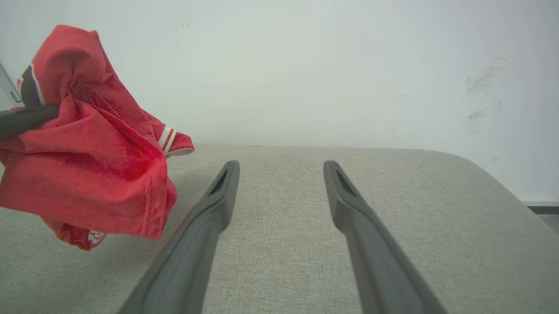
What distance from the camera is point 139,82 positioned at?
0.600 metres

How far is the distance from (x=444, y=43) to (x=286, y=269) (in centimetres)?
58.4

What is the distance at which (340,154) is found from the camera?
1.417 feet

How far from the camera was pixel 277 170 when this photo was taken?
1.246 feet

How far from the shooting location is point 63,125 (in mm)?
159

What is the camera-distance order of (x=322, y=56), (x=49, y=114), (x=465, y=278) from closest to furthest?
(x=49, y=114) < (x=465, y=278) < (x=322, y=56)

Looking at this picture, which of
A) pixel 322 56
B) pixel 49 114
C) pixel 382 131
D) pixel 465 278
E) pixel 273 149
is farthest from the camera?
pixel 382 131

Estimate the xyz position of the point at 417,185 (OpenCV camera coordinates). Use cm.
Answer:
(22.3, 4.9, 33.9)

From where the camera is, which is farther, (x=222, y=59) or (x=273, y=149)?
(x=222, y=59)

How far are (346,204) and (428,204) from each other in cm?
29.6

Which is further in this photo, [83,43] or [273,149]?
[273,149]

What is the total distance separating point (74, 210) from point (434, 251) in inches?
14.15

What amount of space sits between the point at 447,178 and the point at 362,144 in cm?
27.2

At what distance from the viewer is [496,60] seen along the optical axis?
1.561ft

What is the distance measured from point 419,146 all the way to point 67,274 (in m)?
0.756

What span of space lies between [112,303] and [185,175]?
0.669 feet

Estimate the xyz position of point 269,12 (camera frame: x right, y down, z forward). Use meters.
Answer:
(-0.019, -0.324, 0.480)

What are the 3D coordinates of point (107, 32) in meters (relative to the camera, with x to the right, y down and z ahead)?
(-0.449, -0.322, 0.541)

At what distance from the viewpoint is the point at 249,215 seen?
291mm

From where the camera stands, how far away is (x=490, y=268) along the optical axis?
219mm

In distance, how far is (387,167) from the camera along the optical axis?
1.253 feet

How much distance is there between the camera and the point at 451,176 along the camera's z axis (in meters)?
0.361

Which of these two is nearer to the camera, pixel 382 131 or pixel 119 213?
pixel 119 213
